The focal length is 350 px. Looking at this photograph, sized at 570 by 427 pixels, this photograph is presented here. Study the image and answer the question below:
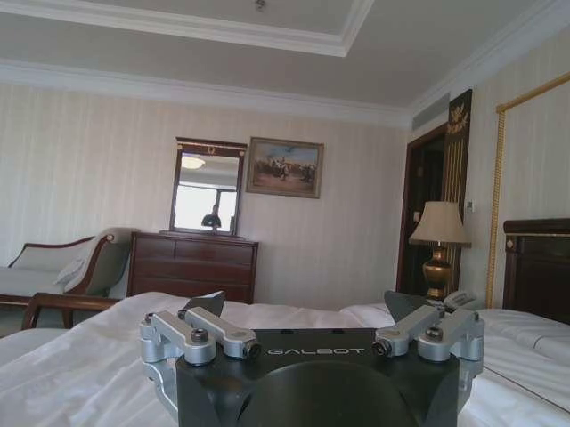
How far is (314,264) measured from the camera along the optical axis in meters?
3.79

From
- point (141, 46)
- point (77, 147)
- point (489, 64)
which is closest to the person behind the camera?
point (489, 64)

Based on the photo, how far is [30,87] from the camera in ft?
11.69

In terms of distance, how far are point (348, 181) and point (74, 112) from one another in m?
2.97

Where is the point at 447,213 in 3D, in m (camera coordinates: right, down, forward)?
(1.162, -0.032, 2.530)

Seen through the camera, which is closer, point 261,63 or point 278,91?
point 261,63

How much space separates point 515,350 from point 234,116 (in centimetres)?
334.8

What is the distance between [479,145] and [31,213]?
4.15 m

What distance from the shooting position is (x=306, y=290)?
3.78 m

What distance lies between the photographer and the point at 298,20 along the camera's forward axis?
8.694 ft

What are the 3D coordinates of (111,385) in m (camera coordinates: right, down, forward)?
(-0.397, 0.380, 0.790)

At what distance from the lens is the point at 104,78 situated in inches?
142.63

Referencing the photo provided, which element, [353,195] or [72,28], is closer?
[72,28]

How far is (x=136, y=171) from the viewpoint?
364.3 cm

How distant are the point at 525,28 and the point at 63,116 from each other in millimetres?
4063

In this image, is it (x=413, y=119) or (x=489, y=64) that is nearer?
(x=489, y=64)

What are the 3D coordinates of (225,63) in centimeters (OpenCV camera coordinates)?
(-55.9, -142.2, 320.6)

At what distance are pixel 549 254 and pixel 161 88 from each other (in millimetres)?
3636

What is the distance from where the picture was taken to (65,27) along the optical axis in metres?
2.79

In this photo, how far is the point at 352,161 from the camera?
386.5 cm

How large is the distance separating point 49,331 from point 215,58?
8.221ft

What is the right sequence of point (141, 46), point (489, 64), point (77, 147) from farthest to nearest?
point (77, 147) → point (141, 46) → point (489, 64)

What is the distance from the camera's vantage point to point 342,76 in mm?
3284
